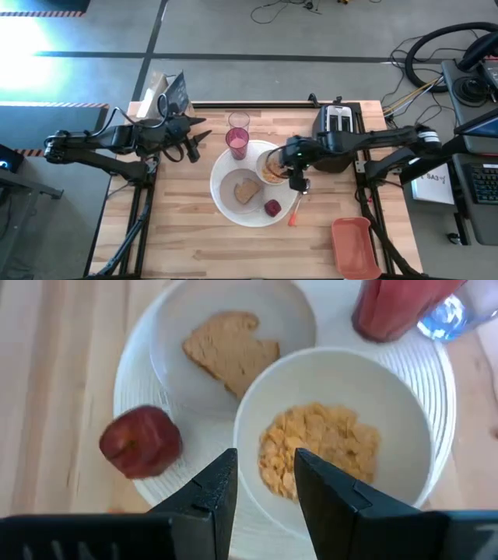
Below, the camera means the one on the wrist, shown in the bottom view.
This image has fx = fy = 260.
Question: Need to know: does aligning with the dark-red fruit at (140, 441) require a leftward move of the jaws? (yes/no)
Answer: Yes

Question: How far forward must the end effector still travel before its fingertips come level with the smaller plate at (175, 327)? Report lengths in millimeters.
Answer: About 224 mm

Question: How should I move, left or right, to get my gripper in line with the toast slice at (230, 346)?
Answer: Left

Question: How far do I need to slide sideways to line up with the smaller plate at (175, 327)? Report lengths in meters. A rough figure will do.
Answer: 0.10 m left

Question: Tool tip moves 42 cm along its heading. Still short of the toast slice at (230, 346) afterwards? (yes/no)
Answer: No

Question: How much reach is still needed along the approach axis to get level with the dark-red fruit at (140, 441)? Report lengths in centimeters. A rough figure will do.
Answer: About 9 cm

